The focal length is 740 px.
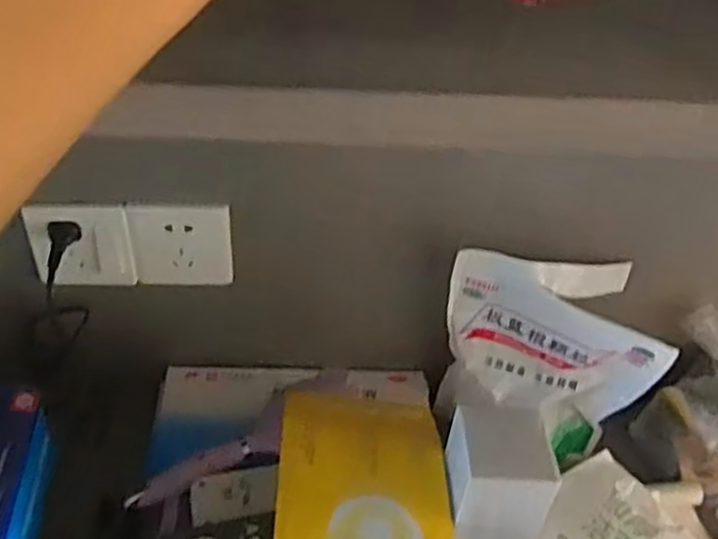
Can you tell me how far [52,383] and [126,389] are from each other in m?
0.075

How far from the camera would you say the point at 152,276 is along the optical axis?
68.3 cm

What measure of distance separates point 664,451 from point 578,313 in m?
0.226

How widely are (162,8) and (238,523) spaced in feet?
1.701

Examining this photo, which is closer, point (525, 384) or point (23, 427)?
point (23, 427)

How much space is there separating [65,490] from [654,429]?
23.11 inches

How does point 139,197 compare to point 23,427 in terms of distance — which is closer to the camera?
point 23,427

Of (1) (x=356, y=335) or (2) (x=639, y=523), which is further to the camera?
(1) (x=356, y=335)

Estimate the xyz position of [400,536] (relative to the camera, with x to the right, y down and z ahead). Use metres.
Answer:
(0.027, 0.180, 0.508)

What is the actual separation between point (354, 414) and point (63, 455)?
0.930ft

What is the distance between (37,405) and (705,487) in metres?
0.621

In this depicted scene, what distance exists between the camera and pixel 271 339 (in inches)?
30.69

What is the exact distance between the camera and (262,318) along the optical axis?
0.769 metres

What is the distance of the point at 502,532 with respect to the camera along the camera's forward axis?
1.911 ft

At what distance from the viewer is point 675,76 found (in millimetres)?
235

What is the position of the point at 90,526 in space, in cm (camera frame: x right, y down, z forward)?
(-25.0, 23.8, 68.0)

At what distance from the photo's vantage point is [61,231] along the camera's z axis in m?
0.636

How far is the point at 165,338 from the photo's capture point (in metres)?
0.730

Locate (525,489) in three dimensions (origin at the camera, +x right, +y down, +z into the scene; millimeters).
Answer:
(125, 165, 574)

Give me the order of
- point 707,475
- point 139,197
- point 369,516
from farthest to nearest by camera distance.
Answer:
point 707,475 > point 139,197 > point 369,516

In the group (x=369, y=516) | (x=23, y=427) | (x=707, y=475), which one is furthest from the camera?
(x=707, y=475)

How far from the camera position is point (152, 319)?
0.718 metres

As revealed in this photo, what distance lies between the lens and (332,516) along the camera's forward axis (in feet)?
1.705
